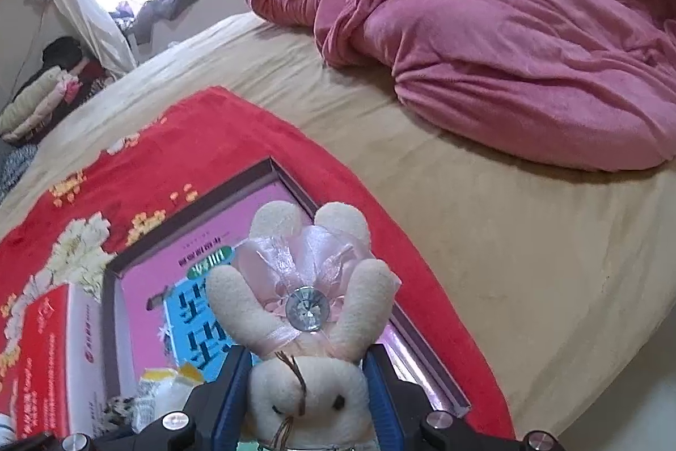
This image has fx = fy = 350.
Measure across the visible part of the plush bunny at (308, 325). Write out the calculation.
Actual size ≈ 6.0 cm
Edges: (220, 323), (385, 327)
Size in the image = √((385 - 220)² + (327 - 323)²) = 165 px
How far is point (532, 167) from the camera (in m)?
0.275
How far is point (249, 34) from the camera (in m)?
0.978
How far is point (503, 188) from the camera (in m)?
0.272
